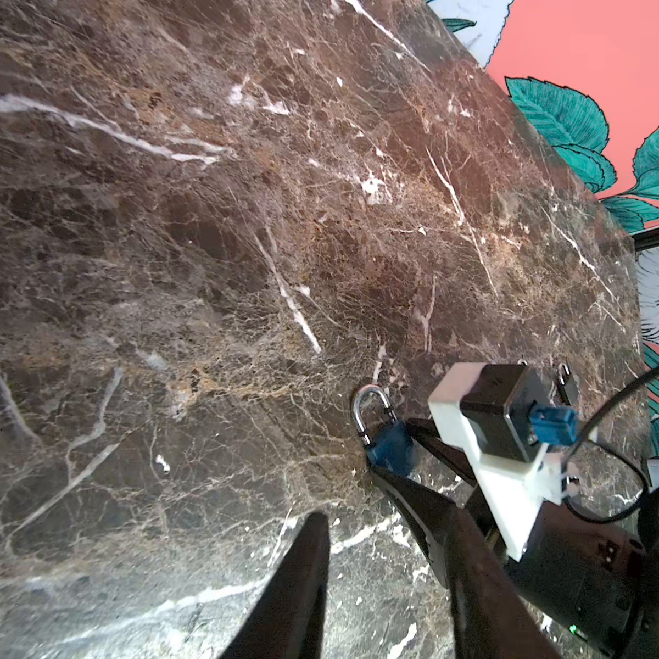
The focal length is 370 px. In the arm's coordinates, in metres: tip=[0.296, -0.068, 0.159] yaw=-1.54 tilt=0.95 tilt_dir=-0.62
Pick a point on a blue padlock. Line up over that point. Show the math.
Blue padlock: pixel (392, 449)
Spot straight below the gripper: (204, 470)
Offset right in the picture ≈ 0.129 m
Offset up in the picture ≈ 0.004 m
Picture right, in the arm's axes = (cos(yaw), sin(yaw)) = (cos(-1.54), sin(-1.54)) = (0.031, -1.000)
Picture up, in the arm's axes = (-sin(yaw), cos(yaw)) = (1.000, 0.031)
Move = offset right × picture right + offset up × picture up = 0.129 × (0.031, -1.000) + 0.004 × (1.000, 0.031) = (0.008, -0.129) m
Target = tip + move = (0.296, -0.068) + (0.008, -0.129) = (0.304, -0.197) m
Length of the move = √(0.008² + (-0.129)²) = 0.129 m
Lined up already (within 0.02 m)? 0.129 ≥ 0.02, so no
